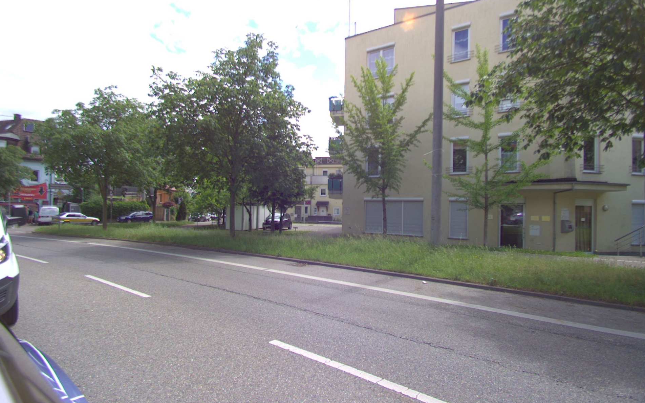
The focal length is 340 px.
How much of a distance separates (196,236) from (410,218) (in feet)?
37.0

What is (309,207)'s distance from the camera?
5143 cm

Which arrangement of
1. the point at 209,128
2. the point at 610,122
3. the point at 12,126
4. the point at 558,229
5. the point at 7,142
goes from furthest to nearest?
the point at 12,126
the point at 7,142
the point at 558,229
the point at 209,128
the point at 610,122

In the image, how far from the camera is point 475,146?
13.8 metres

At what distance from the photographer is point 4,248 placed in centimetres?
397

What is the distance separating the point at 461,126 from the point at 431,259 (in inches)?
431

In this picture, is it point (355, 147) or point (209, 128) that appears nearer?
point (209, 128)

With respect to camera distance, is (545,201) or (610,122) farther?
(545,201)

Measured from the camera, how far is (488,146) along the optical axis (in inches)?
537

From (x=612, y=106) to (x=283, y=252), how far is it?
9142 millimetres

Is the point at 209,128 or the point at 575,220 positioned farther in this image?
the point at 575,220

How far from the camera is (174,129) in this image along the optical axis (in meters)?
12.2

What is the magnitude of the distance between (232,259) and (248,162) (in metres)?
6.73

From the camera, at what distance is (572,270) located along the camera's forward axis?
7327 mm

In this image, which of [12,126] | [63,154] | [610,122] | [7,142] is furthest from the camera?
[12,126]

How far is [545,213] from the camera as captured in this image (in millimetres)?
15446

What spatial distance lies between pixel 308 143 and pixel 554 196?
36.9ft

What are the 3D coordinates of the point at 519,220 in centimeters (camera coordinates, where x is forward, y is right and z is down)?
(1618, 933, 87)

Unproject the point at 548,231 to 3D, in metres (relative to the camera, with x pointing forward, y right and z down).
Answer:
(15.39, 10.18, 1.31)

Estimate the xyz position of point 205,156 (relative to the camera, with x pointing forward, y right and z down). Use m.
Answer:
(15.22, -5.31, -2.00)

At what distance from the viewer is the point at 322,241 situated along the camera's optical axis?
12.7 metres

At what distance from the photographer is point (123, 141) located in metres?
19.6

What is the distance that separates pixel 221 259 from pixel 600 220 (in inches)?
658
